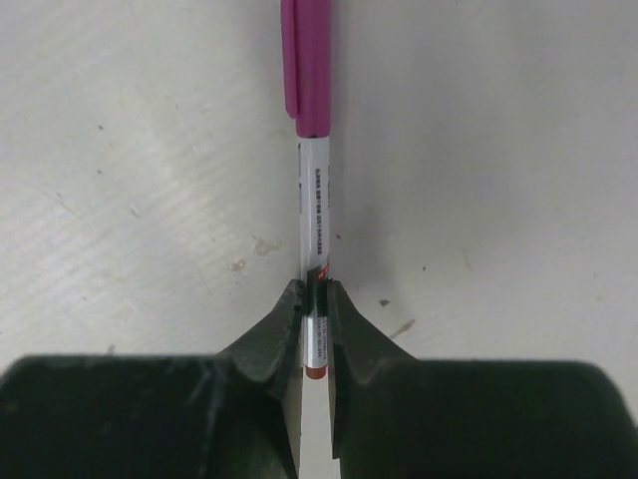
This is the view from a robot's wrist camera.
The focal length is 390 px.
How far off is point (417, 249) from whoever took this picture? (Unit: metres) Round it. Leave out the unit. 0.15
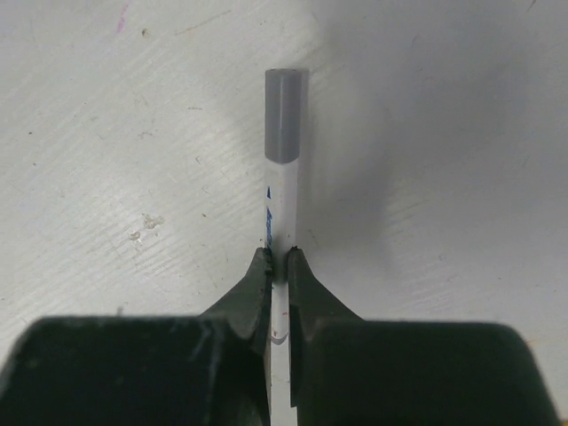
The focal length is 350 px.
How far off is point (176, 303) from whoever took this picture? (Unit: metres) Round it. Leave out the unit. 0.18
